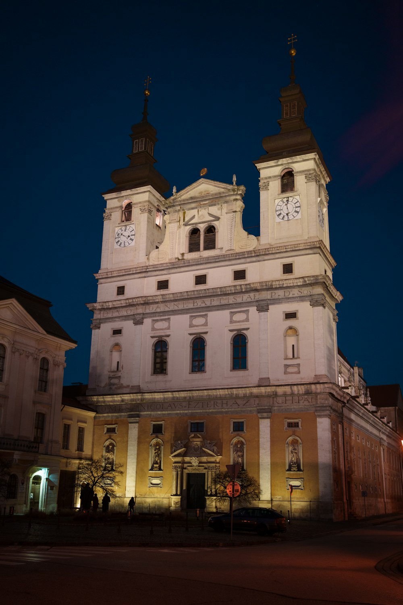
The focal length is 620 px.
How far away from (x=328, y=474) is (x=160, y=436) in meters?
13.0

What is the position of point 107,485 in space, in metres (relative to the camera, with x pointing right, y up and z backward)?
(-7.07, -13.79, -47.09)

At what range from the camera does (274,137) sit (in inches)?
1996

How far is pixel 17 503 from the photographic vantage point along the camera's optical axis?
37.9 meters

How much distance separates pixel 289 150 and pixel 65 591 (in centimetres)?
4364

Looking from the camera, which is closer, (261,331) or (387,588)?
(387,588)

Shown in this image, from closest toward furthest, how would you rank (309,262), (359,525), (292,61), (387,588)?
(387,588) < (359,525) < (309,262) < (292,61)

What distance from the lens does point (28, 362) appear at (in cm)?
4119

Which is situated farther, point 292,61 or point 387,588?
point 292,61

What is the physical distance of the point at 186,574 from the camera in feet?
44.5

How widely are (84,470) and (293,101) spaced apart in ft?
111

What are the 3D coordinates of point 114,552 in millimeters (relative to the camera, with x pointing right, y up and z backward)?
(-2510, -7193, -17953)

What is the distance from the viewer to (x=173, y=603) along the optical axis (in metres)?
10.0

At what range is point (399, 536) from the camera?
2827cm

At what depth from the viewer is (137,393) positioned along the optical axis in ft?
159

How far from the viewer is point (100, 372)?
5100 centimetres

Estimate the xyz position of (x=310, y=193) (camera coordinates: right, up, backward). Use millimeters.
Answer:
(8356, 8357, -47844)

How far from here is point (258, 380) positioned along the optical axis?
44.7 meters

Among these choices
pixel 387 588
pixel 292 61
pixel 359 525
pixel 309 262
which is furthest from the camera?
pixel 292 61

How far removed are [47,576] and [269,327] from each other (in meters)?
34.2

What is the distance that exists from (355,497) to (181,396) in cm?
1601

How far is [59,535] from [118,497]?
2473cm

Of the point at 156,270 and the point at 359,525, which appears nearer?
the point at 359,525
